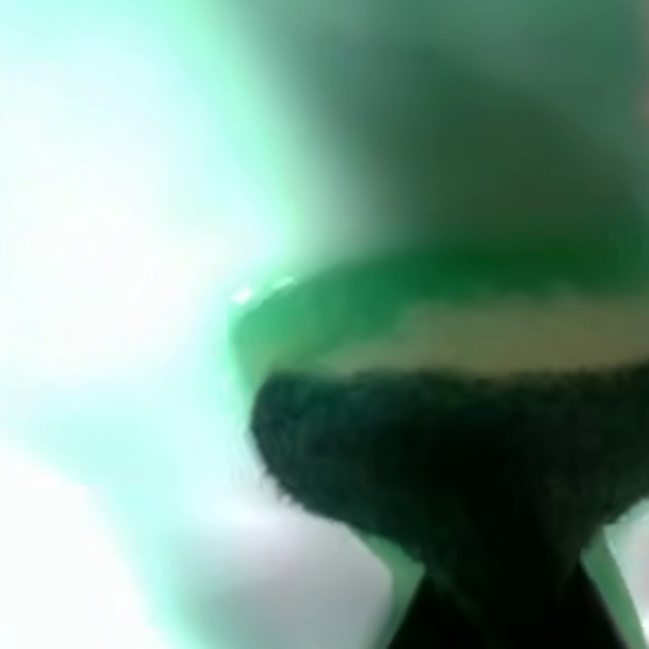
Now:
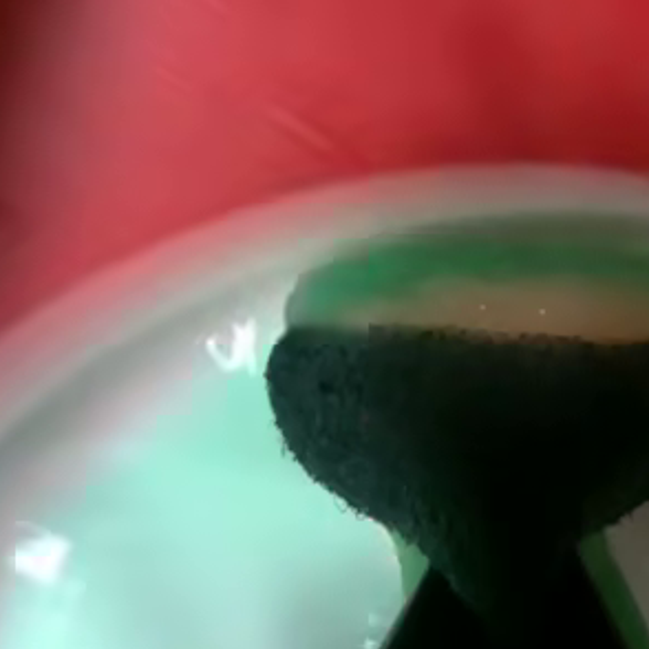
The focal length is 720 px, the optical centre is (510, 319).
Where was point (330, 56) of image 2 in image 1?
out of view
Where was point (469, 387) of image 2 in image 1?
moved
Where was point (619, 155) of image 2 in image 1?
out of view
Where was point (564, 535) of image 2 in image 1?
on the gripper
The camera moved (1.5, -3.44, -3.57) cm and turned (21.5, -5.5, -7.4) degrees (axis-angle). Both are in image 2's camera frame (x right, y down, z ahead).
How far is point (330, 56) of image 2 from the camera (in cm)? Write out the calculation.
Match in image 1: out of view, so can't triangulate
Estimated depth ~ 9.4 cm
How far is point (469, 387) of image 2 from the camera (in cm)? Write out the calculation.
Match in image 1: it moved, so can't triangulate
Estimated depth ~ 7.5 cm
